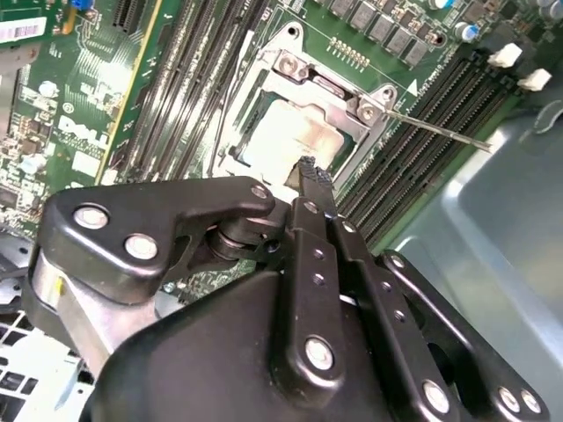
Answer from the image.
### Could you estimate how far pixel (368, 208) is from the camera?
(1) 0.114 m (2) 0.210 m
2

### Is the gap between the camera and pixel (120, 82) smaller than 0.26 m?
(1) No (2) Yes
2

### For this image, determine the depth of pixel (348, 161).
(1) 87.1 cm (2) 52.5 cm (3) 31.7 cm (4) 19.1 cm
4

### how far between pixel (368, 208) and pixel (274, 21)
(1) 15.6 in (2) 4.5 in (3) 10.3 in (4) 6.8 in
2

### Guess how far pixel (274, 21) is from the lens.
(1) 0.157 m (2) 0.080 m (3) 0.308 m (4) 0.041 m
1

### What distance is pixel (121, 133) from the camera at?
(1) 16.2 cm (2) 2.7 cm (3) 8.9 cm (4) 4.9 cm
1

